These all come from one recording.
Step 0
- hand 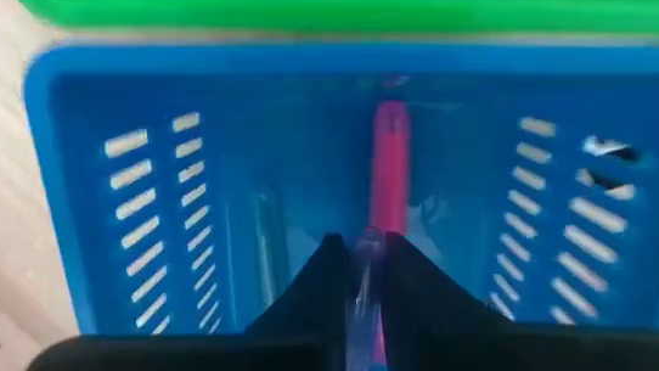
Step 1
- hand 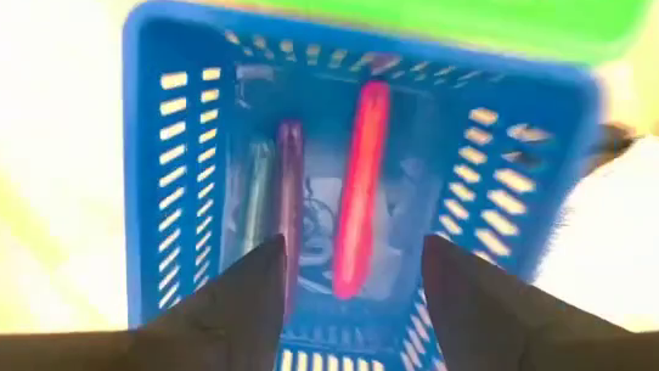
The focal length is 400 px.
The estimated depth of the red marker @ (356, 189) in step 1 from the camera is 6 inches.
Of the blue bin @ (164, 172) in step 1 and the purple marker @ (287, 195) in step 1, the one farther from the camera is the purple marker.
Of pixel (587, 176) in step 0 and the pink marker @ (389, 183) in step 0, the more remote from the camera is the pink marker @ (389, 183) in step 0.
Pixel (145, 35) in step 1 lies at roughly 3 inches from the camera.
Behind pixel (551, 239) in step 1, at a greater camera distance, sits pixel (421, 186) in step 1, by 2 inches.
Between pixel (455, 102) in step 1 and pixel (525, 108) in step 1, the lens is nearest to pixel (525, 108) in step 1.
